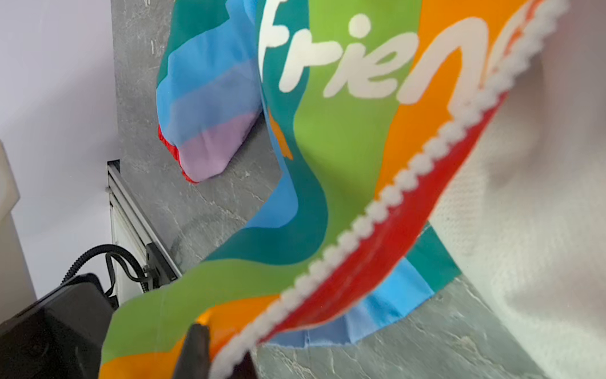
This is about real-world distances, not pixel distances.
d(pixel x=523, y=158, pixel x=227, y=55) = 7.0 inches.
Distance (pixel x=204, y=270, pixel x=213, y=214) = 8.9 inches.
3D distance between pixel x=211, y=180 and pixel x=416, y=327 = 7.6 inches.
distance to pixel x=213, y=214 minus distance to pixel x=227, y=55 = 3.9 inches.
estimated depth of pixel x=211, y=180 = 13.2 inches.
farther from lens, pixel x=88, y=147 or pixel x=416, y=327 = Pixel x=88, y=147.
